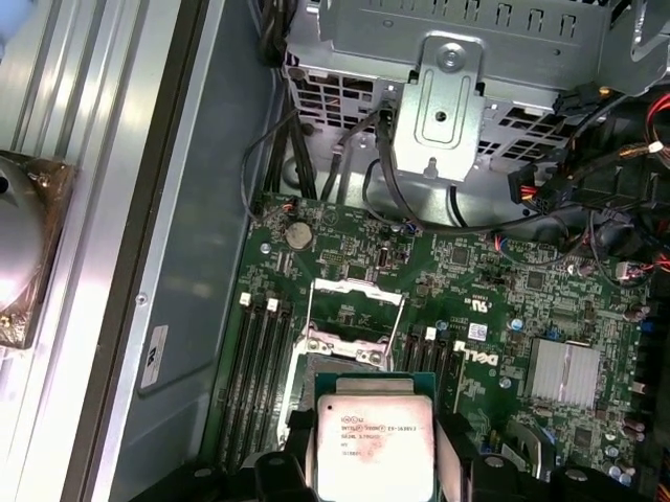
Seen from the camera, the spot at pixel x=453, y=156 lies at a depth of 0.237m.
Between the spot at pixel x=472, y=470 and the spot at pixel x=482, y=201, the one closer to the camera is the spot at pixel x=472, y=470.
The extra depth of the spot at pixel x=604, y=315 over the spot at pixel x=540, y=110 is 0.063m.
